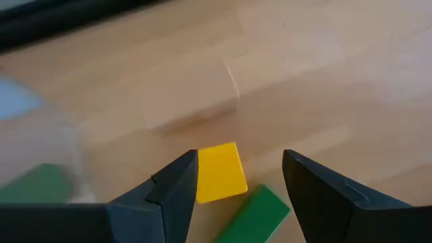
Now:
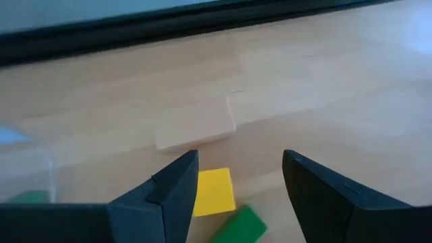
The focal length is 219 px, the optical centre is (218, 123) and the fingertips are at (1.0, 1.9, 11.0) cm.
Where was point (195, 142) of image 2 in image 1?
[193, 115]
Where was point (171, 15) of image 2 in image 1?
out of view
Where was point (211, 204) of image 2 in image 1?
[219, 187]
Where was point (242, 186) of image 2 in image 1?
[254, 164]
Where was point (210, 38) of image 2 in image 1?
out of view
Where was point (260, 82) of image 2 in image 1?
[266, 40]
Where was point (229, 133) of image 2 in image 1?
[232, 102]
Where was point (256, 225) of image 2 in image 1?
[277, 206]
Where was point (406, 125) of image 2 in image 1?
out of view
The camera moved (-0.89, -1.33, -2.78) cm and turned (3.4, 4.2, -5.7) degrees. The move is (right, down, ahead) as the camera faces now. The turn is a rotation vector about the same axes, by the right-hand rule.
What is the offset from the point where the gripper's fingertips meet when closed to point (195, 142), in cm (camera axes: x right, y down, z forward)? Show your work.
Same point in image 1: (193, 115)
Lens distortion: small
Without the rotation = (193, 115) rotated by (-3.4, -4.2, 5.7) degrees = (177, 125)
Shift in x = 177 - 195 = -18 px
Pixels from centre = 177 - 218 = -41 px
Depth = (focal length * move right - pixels from centre * move ahead) / shift = (219 * (-0.89) - (-41) * (-2.78)) / (-18) = (-194.91 - 113.98) / (-18) = -308.89 / (-18) = 17.2 cm
Right of the camera = (x - centre x) * depth / focal length = (195 - 218) * 17.2 / 219 = -1.8 cm
Down from the camera = (y - centre y) * depth / focal length = (142 - 123) * 17.2 / 219 = 1.5 cm
From the fingertips = (right, down, depth) - fingertips = (-1.8, 1.5, 17.2) - (1.0, 1.9, 11.0) = (-2.8, -0.4, 6.2) cm
Would closing now pinch that exact spot? no
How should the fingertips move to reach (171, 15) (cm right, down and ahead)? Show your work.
Same point in image 1: out of view, so can't triangulate
Depth by eye ~ 20.2 cm
Right of the camera = (x - centre x) * depth / focal length = (171 - 218) * 20.2 / 219 = -4.3 cm
Down from the camera = (y - centre y) * depth / focal length = (15 - 123) * 20.2 / 219 = -10.0 cm
From the fingertips = (right, down, depth) - fingertips = (-4.3, -10.0, 20.2) - (1.0, 1.9, 11.0) = (-5.3, -11.9, 9.2) cm
Would closing now pinch that exact spot? no
